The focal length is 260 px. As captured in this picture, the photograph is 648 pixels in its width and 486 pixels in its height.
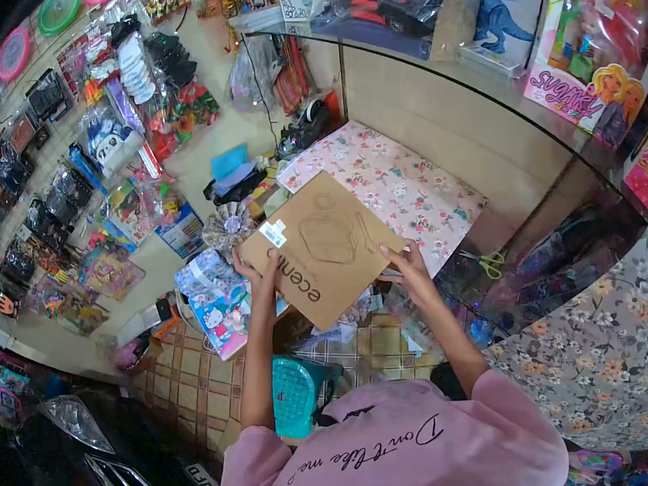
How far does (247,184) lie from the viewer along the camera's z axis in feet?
4.29

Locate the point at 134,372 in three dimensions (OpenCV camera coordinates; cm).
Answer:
(-132.3, 87.9, 127.2)

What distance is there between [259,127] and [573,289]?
1.44 meters

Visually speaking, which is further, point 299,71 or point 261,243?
point 299,71

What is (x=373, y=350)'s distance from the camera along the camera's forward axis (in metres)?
1.37

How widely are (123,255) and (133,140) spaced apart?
2.279 feet

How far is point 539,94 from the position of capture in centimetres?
17.5

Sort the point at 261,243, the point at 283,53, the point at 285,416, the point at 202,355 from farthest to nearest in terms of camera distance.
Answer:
the point at 202,355 > the point at 285,416 > the point at 283,53 > the point at 261,243

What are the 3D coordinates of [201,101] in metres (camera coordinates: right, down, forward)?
(-0.525, -0.580, 0.883)

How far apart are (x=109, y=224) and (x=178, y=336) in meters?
0.88

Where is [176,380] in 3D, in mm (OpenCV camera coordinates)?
(-993, 895, 1341)

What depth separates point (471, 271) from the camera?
0.69 m

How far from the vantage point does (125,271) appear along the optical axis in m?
1.20

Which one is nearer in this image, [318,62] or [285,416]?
[318,62]

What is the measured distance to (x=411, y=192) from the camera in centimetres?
64.0

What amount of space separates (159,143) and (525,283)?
1.27m

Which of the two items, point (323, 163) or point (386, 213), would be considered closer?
point (386, 213)

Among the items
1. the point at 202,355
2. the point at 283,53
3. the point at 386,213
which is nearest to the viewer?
the point at 386,213

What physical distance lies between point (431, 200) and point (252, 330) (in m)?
0.51

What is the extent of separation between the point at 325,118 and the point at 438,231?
0.50 metres

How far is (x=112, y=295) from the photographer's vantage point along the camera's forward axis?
1.19m

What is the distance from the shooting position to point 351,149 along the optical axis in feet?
2.44

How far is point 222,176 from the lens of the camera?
1314 millimetres
